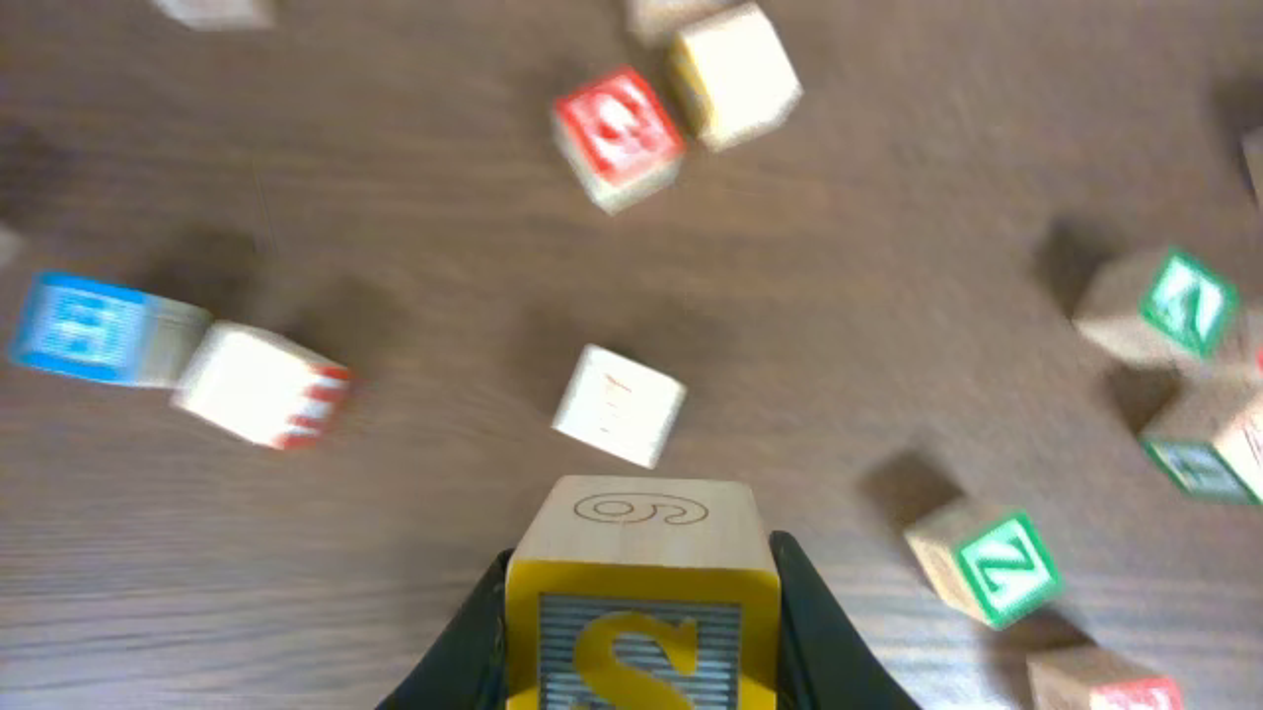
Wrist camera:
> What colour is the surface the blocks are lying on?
The surface is brown.
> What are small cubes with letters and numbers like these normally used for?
They are normally used as toys for stacking and for learning letters and numbers.
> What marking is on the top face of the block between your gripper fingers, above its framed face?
It has an outlined digit that looks like a 6 or a 9, turned on its side.
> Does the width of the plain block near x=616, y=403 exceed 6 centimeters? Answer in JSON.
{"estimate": false}
